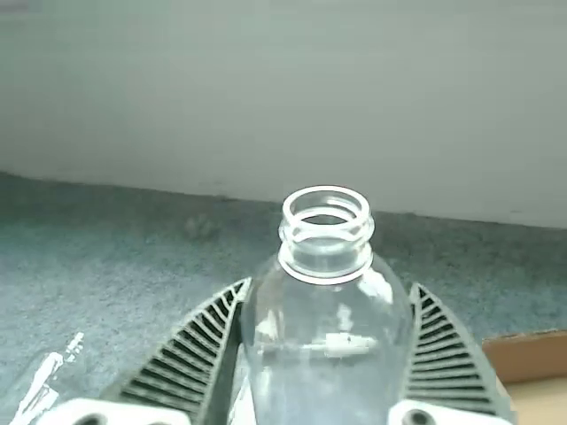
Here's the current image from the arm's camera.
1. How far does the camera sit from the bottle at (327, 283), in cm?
Around 10.3 cm.
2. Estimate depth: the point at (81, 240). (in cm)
46.8 cm or so.
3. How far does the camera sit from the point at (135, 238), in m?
Estimated at 0.465 m.
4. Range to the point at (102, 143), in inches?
The camera is 21.7 in from the point at (102, 143).
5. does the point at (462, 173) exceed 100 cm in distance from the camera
No
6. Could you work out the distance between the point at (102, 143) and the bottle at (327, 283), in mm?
Somewhere around 537 mm.
